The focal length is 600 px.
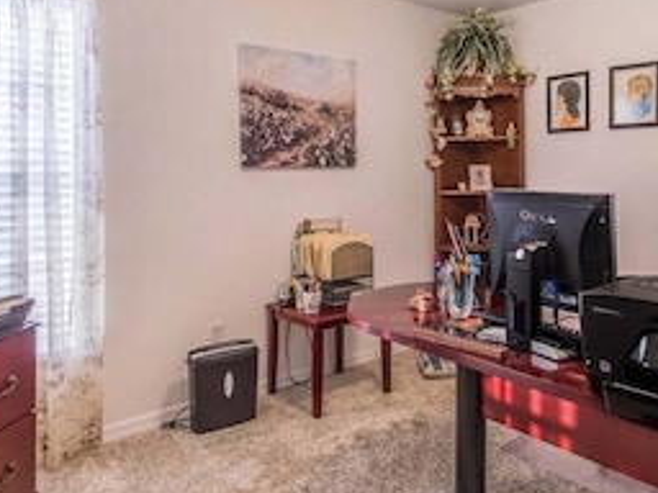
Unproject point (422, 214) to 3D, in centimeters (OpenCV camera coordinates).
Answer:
(72, -26, 426)

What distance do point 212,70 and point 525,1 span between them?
7.12 feet

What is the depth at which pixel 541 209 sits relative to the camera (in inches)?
68.8

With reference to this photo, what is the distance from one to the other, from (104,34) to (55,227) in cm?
93

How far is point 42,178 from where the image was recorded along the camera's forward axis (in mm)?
2812

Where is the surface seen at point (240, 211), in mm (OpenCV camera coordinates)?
(-457, -222, 3472)

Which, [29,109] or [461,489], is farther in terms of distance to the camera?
[29,109]

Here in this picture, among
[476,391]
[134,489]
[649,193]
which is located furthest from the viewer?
[649,193]

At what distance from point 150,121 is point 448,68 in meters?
2.05

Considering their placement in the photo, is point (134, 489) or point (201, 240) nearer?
point (134, 489)

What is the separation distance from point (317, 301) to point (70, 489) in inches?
53.7

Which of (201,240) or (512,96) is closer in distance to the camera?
(201,240)

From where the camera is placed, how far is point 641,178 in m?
3.31

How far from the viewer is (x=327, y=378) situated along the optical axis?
378cm

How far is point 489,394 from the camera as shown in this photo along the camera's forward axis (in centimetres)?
253

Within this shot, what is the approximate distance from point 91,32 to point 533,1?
108 inches

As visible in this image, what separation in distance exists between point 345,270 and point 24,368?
1.64 metres

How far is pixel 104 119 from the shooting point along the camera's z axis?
9.79 feet

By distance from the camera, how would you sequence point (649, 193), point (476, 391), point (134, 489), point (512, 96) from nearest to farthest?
point (476, 391), point (134, 489), point (649, 193), point (512, 96)

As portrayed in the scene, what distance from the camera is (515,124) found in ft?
13.1

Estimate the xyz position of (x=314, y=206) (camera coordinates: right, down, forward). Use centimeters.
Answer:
(-5, -27, 376)

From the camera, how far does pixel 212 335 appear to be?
345 cm

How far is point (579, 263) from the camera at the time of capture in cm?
164
